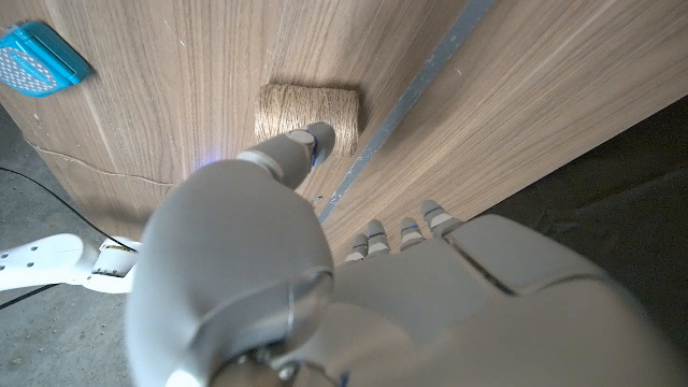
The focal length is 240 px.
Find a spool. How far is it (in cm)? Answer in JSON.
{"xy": [292, 106], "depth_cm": 24.1}
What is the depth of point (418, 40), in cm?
23.7
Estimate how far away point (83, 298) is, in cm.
72.3
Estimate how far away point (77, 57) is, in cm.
26.0
